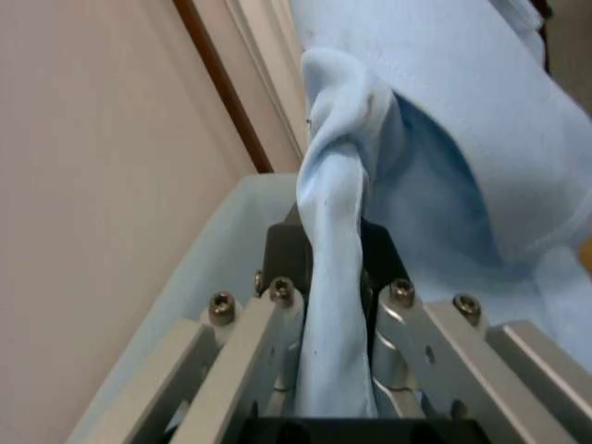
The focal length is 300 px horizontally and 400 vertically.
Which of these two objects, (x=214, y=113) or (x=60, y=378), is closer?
(x=60, y=378)

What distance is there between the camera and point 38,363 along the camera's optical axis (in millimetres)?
541

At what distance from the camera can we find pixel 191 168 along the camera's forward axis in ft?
2.896

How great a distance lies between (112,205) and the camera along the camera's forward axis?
681 mm

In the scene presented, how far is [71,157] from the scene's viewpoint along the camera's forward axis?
2.050 ft

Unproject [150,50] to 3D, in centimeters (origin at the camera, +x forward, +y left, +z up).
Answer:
(82.6, 39.5, 36.1)

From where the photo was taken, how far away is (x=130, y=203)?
2.350 feet

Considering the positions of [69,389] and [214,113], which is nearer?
[69,389]

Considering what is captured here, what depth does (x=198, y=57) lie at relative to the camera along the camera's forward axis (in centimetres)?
97.2

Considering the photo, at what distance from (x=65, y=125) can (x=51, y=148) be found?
0.050m

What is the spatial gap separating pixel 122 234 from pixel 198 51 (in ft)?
1.752

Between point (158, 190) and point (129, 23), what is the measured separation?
34.1cm

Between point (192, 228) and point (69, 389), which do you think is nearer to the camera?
point (69, 389)

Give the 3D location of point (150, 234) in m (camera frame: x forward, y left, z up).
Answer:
(0.744, 0.354, -0.019)

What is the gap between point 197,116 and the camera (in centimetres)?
93.4

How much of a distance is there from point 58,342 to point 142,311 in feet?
0.537

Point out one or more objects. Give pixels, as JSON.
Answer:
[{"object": "fabric", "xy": [337, 268]}]

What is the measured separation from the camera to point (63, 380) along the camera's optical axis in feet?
1.853
